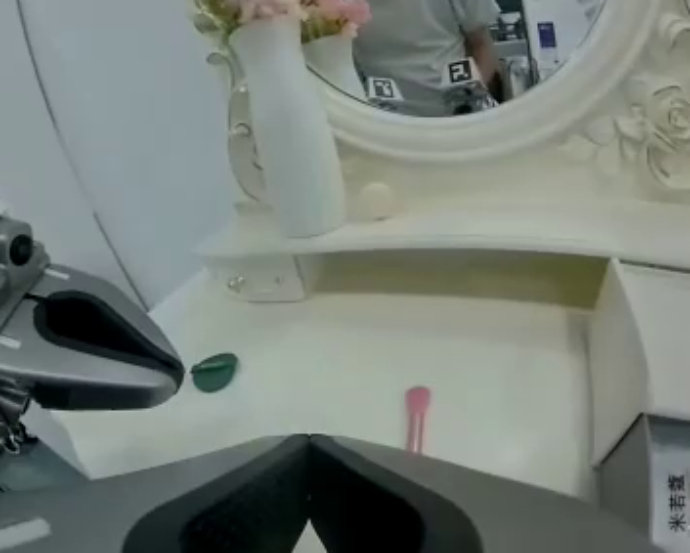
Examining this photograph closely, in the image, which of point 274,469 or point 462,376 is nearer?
point 274,469

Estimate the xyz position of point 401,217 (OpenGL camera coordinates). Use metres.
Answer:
(0.067, 0.069, -0.347)

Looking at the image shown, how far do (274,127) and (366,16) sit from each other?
225mm

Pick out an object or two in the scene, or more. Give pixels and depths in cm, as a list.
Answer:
- pink makeup stick [417, 417]: 21.6 cm

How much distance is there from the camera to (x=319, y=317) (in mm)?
357

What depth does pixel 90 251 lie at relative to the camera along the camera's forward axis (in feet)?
2.512

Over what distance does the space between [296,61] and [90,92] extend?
68.3 centimetres

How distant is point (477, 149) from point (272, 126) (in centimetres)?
22.9

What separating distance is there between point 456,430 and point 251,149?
0.438m

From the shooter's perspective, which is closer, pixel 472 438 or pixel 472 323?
pixel 472 438

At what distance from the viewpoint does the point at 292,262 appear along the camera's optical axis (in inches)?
14.46

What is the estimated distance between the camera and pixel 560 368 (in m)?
0.224

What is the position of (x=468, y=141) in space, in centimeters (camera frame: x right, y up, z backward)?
(14.1, 15.2, -31.1)

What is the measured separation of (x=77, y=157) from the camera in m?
0.664

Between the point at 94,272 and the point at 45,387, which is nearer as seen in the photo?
the point at 45,387

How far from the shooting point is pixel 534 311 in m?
0.289

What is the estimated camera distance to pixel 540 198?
1.029ft

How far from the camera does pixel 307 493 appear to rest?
9.4 cm
